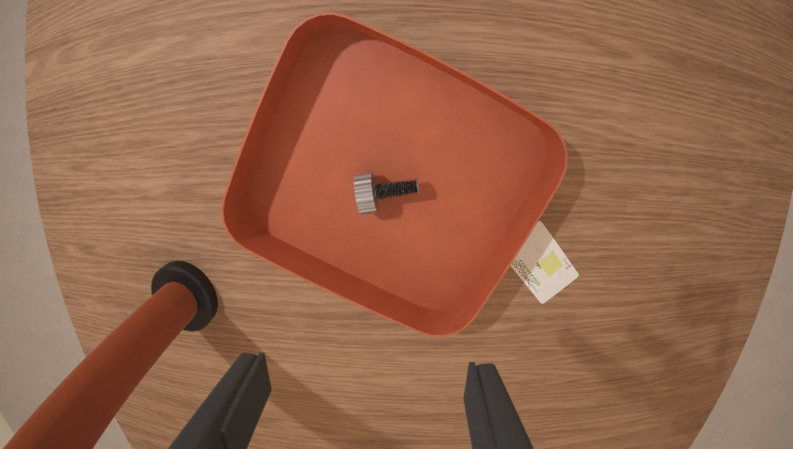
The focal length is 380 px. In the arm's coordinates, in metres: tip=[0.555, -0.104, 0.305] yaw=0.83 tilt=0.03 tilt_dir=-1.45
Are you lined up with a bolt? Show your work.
Bolt: at (375, 192)
Spot straight below the gripper: (396, 194)
Offset right in the image ≈ -0.019 m
Offset up in the image ≈ 0.002 m
Image right, in the arm's axes = (cos(yaw), sin(yaw)) = (cos(0.83), sin(0.83)) = (0.675, 0.738)
Image up, in the arm's axes = (-sin(yaw), cos(yaw)) = (-0.738, 0.675)
Move = offset right * image right + offset up * image up = -0.019 * (0.675, 0.738) + 0.002 * (-0.738, 0.675) = (-0.014, -0.013) m
New position = tip + move = (0.555, -0.104) + (-0.014, -0.013) = (0.541, -0.117) m
Length of the move = sqrt((-0.014)^2 + (-0.013)^2) = 0.019 m
Lined up (within 0.02 m)? 0.019 < 0.02, so yes
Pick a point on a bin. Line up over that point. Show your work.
Bin: at (391, 132)
Spot straight below the gripper: (396, 194)
Offset right in the image ≈ -0.007 m
Offset up in the image ≈ 0.053 m
Image right, in the arm's axes = (cos(yaw), sin(yaw)) = (cos(0.83), sin(0.83)) = (0.675, 0.738)
Image up, in the arm's axes = (-sin(yaw), cos(yaw)) = (-0.738, 0.675)
Move = offset right * image right + offset up * image up = -0.007 * (0.675, 0.738) + 0.053 * (-0.738, 0.675) = (-0.044, 0.031) m
New position = tip + move = (0.555, -0.104) + (-0.044, 0.031) = (0.511, -0.073) m
Length of the move = sqrt((-0.044)^2 + 0.031^2) = 0.054 m
Already lined up (within 0.02 m)? 0.054 >= 0.02, so no
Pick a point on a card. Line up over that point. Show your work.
Card: at (543, 265)
Spot straight below the gripper: (396, 194)
Offset right in the image ≈ 0.159 m
Offset up in the image ≈ -0.079 m
Image right, in the arm's axes = (cos(yaw), sin(yaw)) = (cos(0.83), sin(0.83)) = (0.675, 0.738)
Image up, in the arm's axes = (-sin(yaw), cos(yaw)) = (-0.738, 0.675)
Move = offset right * image right + offset up * image up = 0.159 * (0.675, 0.738) + (-0.079) * (-0.738, 0.675) = (0.166, 0.064) m
New position = tip + move = (0.555, -0.104) + (0.166, 0.064) = (0.721, -0.040) m
Length of the move = sqrt(0.166^2 + 0.064^2) = 0.178 m
Already lined up (within 0.02 m)? 0.178 >= 0.02, so no
